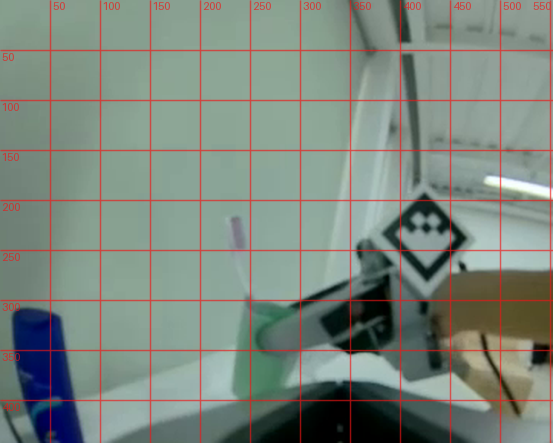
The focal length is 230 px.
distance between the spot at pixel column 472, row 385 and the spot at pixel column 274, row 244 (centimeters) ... 177.4
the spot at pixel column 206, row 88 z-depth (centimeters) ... 51.7
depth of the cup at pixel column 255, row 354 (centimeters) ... 17.6
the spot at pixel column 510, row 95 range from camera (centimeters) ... 127.3
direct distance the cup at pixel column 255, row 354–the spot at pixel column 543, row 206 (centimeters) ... 428.3
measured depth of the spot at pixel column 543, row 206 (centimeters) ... 202.2
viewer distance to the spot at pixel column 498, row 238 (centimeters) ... 251.3
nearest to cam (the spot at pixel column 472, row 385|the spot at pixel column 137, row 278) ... spot at pixel column 137, row 278
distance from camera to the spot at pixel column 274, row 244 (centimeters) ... 79.8
